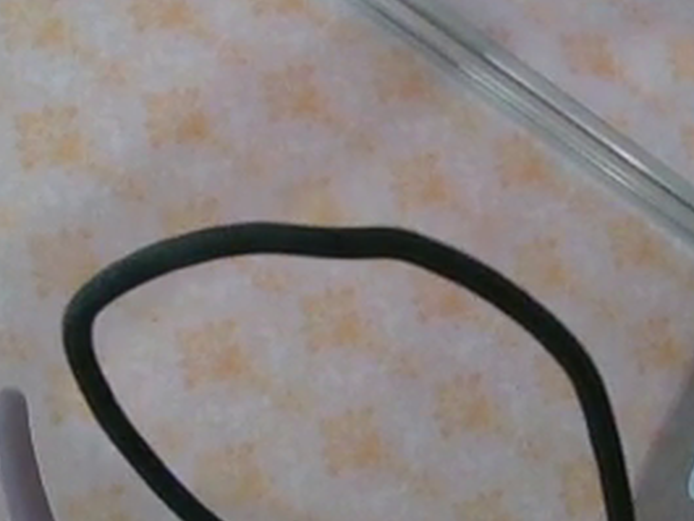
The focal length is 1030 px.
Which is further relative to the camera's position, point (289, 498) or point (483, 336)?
point (483, 336)

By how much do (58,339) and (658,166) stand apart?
1.667ft

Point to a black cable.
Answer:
[320,242]

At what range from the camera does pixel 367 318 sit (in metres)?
0.816

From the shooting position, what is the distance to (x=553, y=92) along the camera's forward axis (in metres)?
0.878

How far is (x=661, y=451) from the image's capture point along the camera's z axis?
0.788 meters

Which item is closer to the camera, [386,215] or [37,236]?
[37,236]

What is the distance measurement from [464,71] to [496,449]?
31.8 centimetres

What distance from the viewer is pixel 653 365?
2.808 ft

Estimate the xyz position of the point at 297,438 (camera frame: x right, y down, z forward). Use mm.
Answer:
(-36, 135, 778)

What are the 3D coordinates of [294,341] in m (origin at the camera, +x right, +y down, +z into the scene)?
(-0.038, 0.063, 0.799)

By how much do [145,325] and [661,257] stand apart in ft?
1.444

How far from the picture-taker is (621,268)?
34.46 inches

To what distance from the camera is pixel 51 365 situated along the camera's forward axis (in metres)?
0.758

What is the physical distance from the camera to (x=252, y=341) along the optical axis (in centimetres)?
79.2

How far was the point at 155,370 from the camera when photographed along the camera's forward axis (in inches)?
30.35

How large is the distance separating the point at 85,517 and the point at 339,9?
1.479ft
